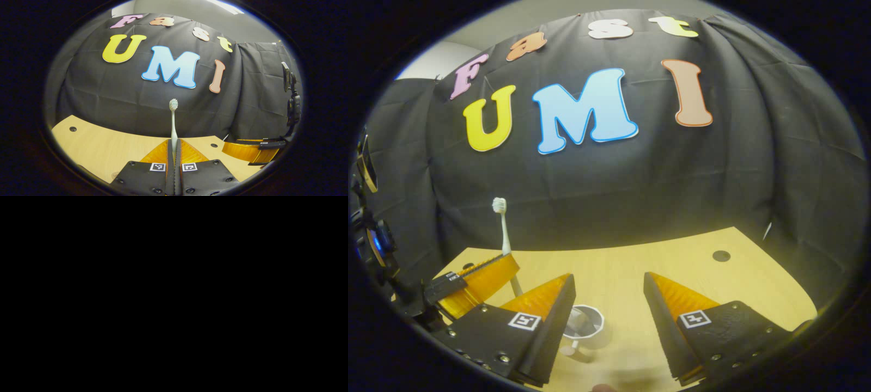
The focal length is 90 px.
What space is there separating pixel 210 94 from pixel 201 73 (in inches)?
8.95

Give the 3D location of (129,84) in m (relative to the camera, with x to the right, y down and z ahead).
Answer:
(-0.327, -0.134, 0.556)

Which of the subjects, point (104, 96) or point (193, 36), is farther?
point (193, 36)

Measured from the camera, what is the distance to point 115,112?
1.746ft

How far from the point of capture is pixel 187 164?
0.061m

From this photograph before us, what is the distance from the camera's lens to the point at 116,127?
53.8cm

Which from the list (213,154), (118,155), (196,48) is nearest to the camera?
(118,155)

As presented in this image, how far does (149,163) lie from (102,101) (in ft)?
2.214

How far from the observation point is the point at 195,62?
2.240ft

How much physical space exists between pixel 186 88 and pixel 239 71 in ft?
2.273

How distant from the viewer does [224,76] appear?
2.533 feet

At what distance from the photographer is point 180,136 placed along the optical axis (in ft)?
2.362

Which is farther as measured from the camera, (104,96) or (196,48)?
(196,48)

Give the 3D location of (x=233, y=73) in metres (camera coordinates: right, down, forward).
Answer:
(0.648, -0.333, 0.750)

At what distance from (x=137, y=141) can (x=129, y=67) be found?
0.574 metres

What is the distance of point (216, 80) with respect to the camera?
738 millimetres

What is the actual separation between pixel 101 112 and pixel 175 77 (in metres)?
0.670

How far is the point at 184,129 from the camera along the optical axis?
0.729m

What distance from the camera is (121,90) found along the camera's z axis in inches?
21.21

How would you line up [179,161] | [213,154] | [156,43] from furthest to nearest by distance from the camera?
1. [156,43]
2. [213,154]
3. [179,161]

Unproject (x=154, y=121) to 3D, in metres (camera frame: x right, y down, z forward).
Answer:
(-0.154, 0.175, 0.634)

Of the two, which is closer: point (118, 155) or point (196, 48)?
point (118, 155)

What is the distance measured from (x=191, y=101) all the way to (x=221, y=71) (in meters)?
0.484
